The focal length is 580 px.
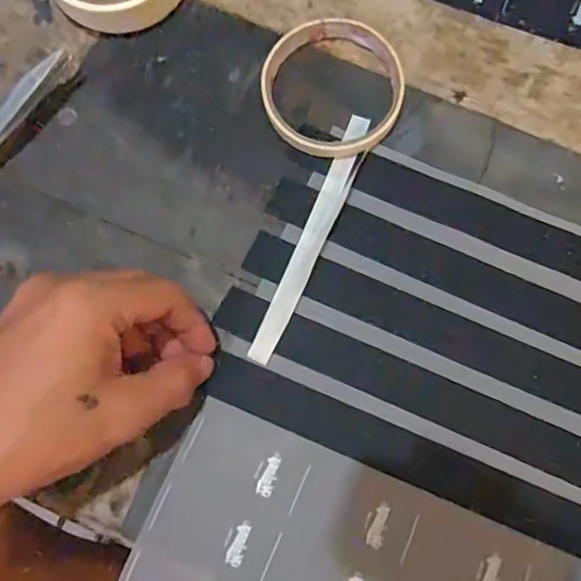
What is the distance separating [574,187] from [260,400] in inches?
8.85

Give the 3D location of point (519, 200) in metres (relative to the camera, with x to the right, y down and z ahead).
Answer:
(0.139, -0.054, 0.338)

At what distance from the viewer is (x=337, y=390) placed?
0.324 meters

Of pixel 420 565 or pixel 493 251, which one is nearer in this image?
pixel 420 565

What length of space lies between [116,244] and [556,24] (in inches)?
12.06

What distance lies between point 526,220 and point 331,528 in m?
0.209

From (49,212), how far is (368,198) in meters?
0.186

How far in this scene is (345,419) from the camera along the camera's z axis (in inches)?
12.46

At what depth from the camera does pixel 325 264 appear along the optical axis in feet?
1.121

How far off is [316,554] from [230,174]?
8.54 inches

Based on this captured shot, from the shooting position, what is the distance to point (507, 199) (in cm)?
33.9

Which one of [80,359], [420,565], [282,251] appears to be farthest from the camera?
[282,251]

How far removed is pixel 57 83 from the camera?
0.364 metres

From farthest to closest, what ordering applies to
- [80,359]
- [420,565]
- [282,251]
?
[282,251] > [420,565] > [80,359]

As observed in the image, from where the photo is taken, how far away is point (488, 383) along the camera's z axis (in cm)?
33.7

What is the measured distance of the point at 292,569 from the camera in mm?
299

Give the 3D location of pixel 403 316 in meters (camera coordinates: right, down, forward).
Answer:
(0.070, 0.016, 0.349)

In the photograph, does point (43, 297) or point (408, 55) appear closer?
point (43, 297)

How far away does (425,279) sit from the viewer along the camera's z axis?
1.147 feet

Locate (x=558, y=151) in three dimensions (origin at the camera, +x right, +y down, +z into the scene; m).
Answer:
(0.165, -0.086, 0.341)

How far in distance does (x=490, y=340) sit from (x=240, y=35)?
0.808 ft

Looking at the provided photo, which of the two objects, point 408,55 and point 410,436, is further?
point 408,55

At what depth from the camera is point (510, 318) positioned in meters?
0.340
